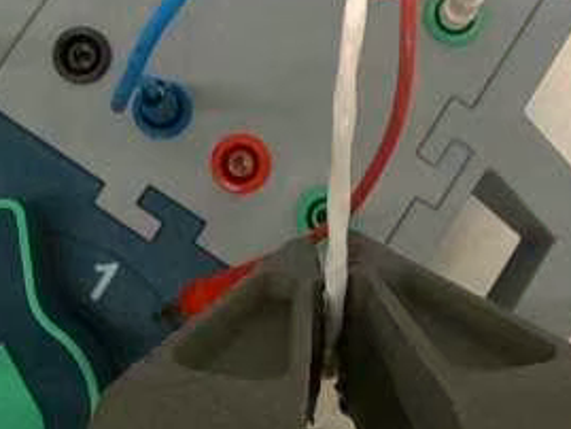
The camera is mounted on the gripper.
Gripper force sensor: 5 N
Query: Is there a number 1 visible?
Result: Yes, a white number 1 is printed on the dark blue surface.
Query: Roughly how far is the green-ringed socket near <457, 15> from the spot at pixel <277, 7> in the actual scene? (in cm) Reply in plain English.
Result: The segment joining the green-ringed socket near <457, 15> and the spot at pixel <277, 7> has a length of 4.3 cm.
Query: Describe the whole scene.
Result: A grey panel with black, blue, red and green-ringed sockets fits against a dark blue panel with jigsaw-like edges. Blue, white and red wires cross the view. Dark gripper fingers come in from the bottom, with the white wire running down between them.
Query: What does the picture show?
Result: A dark gripper is close to a grey task board with coloured round sockets and several wires.
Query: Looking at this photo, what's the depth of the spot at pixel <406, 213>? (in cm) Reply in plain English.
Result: From the lens, the spot at pixel <406, 213> is about 21.4 cm away.
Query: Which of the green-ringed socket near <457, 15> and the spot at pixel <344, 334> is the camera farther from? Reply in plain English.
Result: Of the green-ringed socket near <457, 15> and the spot at pixel <344, 334>, the camera is farther from the green-ringed socket near <457, 15>.
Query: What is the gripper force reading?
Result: The gripper force reading is 5 N.
